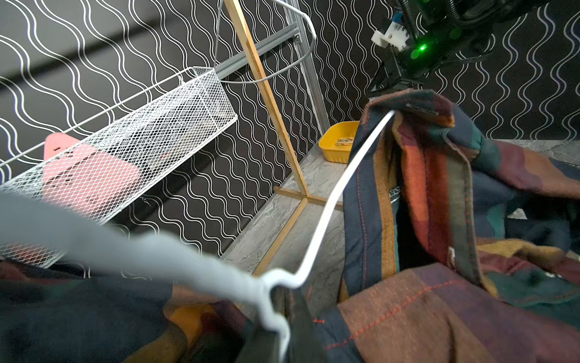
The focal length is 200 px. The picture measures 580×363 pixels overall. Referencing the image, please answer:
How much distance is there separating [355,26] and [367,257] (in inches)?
26.90

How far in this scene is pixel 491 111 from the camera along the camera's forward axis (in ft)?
1.754

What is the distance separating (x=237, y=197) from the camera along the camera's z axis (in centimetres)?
62.7

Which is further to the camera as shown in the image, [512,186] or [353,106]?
[353,106]

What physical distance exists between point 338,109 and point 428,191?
0.726 meters

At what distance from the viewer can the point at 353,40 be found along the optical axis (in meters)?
0.644

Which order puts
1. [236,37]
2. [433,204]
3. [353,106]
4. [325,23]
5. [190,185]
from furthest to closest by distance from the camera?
[353,106]
[325,23]
[236,37]
[190,185]
[433,204]

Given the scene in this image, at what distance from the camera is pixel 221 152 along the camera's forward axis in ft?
1.907

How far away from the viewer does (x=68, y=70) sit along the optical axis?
13.73 inches

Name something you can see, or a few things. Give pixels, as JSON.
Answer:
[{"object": "white hanger", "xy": [330, 201]}]

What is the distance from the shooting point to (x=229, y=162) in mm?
602

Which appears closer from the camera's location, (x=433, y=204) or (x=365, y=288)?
(x=365, y=288)

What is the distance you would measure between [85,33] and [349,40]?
65.6 centimetres

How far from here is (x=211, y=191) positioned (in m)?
0.563

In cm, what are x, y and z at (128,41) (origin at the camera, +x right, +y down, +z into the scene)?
(-31.4, -24.2, 40.4)

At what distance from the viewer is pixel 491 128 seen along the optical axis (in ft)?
1.823

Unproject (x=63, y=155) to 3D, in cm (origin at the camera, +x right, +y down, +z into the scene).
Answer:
(-29.0, -2.0, 26.4)

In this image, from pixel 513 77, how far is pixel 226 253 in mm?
832
